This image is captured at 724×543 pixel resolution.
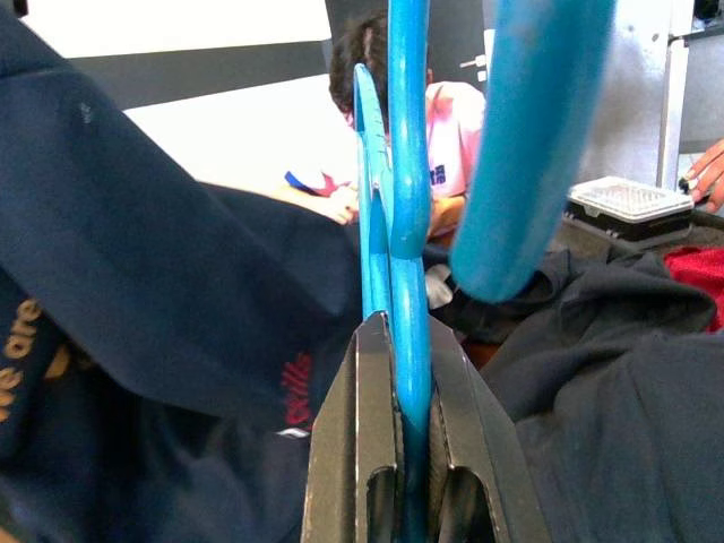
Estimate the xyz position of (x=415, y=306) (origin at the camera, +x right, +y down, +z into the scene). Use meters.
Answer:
(0.009, 0.007, 0.074)

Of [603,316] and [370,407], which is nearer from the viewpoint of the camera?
[370,407]

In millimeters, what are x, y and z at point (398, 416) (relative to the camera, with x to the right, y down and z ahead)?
(6, 23, 69)

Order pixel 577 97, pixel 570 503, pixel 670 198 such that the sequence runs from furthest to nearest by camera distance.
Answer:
1. pixel 670 198
2. pixel 570 503
3. pixel 577 97

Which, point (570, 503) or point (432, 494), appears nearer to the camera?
point (432, 494)

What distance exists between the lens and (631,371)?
9.49 inches

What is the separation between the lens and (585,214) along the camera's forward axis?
0.536 metres

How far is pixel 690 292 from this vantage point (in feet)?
0.985

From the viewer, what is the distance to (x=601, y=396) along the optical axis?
0.240 metres

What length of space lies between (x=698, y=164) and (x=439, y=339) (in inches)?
24.26

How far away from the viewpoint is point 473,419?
0.225 ft

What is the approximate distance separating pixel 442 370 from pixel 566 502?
17.1 centimetres

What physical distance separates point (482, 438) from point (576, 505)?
172 millimetres

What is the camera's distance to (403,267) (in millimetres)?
77

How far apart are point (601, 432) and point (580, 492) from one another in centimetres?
3.5

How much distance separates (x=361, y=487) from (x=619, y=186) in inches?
22.85

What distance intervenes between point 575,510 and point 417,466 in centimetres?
16.8

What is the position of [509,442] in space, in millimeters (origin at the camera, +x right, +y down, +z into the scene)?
(22, 26, 67)

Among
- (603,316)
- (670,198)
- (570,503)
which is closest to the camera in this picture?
(570,503)

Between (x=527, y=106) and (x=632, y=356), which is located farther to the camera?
(x=632, y=356)

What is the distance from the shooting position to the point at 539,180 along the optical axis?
0.064m

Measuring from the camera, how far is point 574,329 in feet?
1.067

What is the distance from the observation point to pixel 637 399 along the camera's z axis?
0.752 ft
